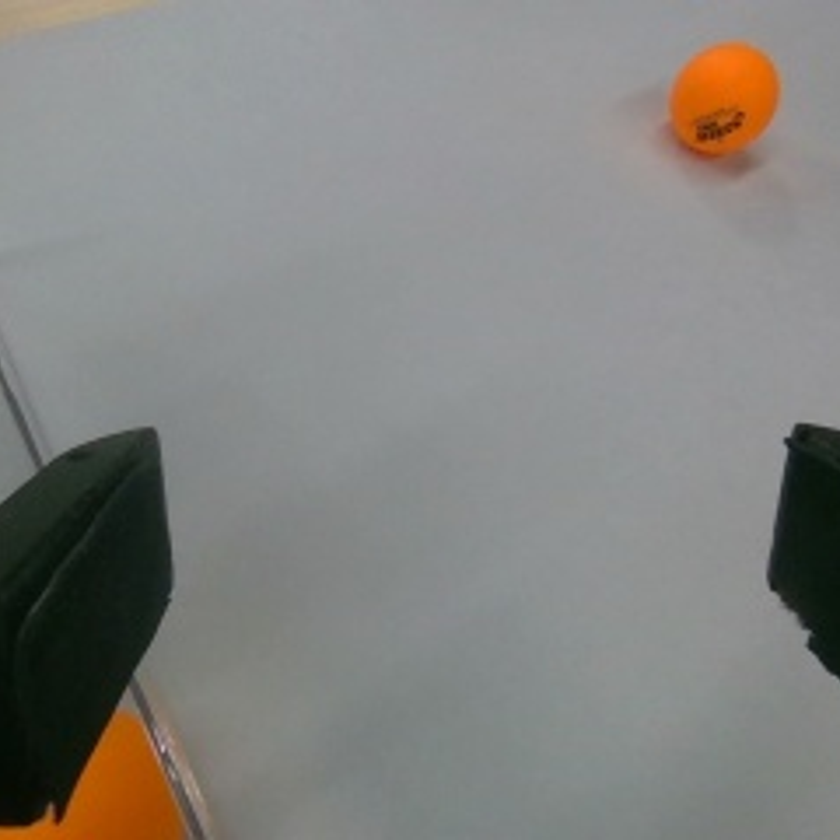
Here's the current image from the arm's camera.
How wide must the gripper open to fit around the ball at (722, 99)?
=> I'd say 3.9 centimeters.
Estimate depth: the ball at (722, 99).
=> Maybe 28.2 centimeters.
